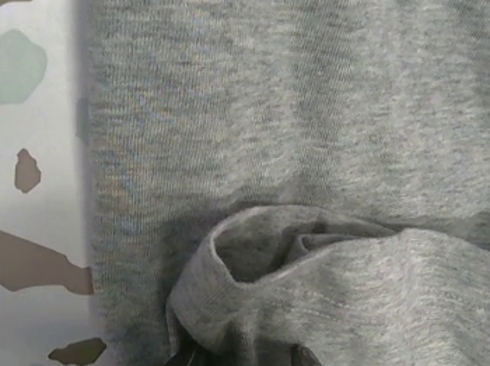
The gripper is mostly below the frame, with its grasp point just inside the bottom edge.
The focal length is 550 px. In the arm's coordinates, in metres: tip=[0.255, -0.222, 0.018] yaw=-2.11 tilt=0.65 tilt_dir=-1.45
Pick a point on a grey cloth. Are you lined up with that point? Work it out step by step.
Grey cloth: at (342, 169)
Spot straight below the gripper: (247, 355)
Offset right in the picture: about 0.029 m
Offset up in the picture: about 0.047 m
Picture right, in the arm's axes = (cos(yaw), sin(yaw)) = (cos(-2.11), sin(-2.11)) = (-0.513, -0.858)
Picture up, in the arm's axes = (-sin(yaw), cos(yaw)) = (0.858, -0.513)
Move = offset right * picture right + offset up * picture up = 0.029 * (-0.513, -0.858) + 0.047 * (0.858, -0.513) = (0.025, -0.049) m
Target = tip + move = (0.255, -0.222) + (0.025, -0.049) = (0.280, -0.271) m
Distance to move = sqrt(0.025^2 + (-0.049)^2) = 0.055 m
Lined up (within 0.02 m)? 0.055 >= 0.02, so no
